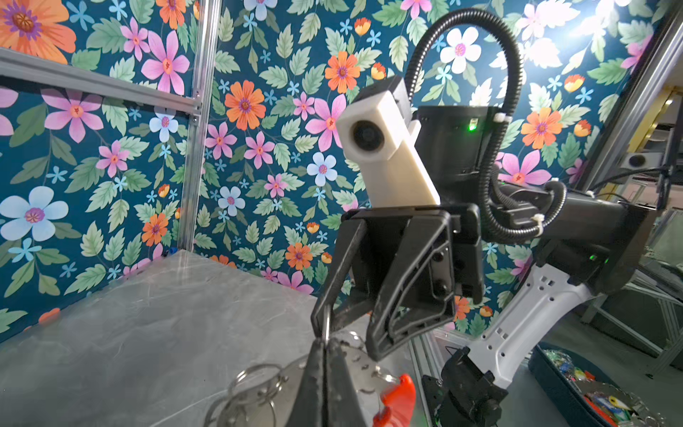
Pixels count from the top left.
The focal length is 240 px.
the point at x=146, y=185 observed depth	0.591 m
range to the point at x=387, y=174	0.170 m
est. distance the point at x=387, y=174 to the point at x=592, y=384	0.865 m
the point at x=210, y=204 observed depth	0.757 m
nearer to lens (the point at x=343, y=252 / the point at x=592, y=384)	the point at x=343, y=252
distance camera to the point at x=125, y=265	0.592 m
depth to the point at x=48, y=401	0.327 m
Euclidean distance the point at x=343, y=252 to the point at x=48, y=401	0.479 m
